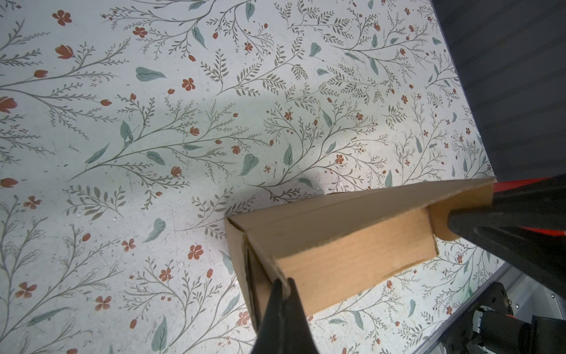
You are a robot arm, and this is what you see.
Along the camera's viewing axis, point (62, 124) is 21.2 centimetres out.
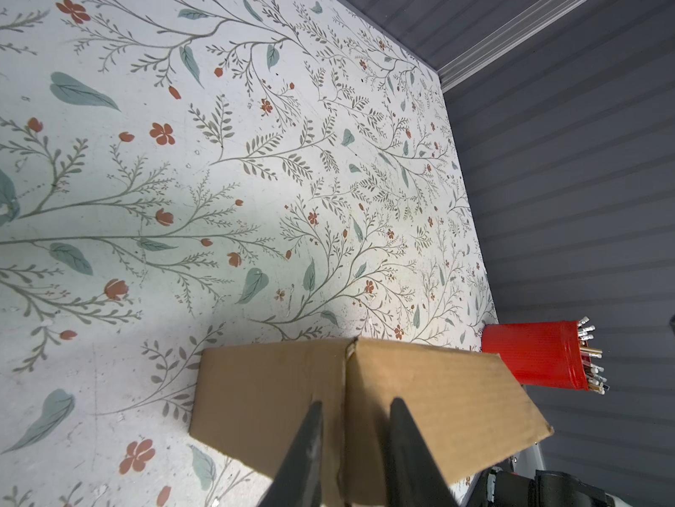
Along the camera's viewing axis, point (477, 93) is 67.8 centimetres out.
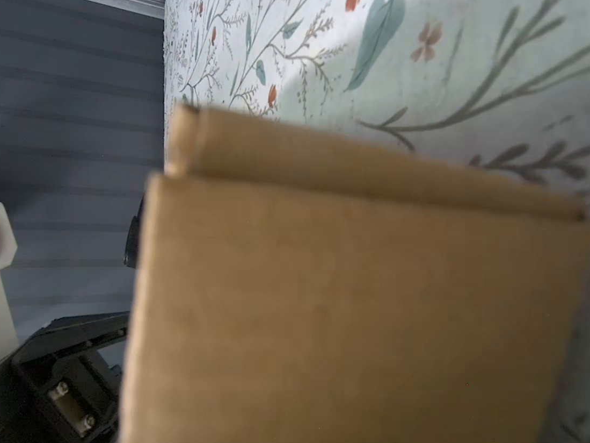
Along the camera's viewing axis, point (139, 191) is 64.0 centimetres out.
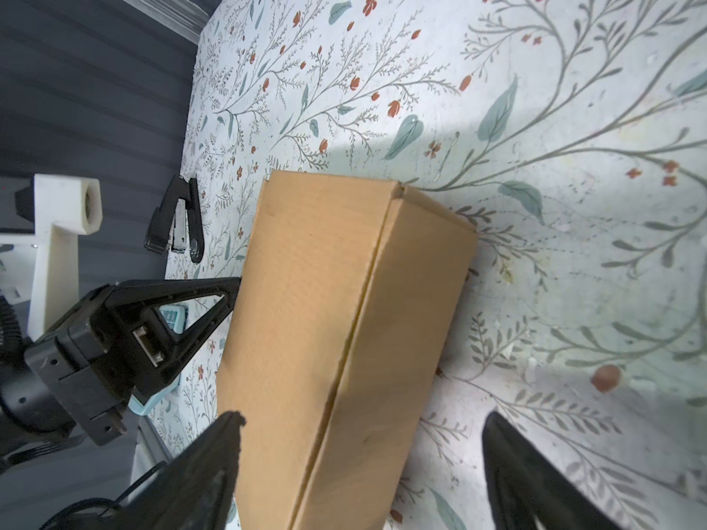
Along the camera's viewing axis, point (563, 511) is 6.0 centimetres out.
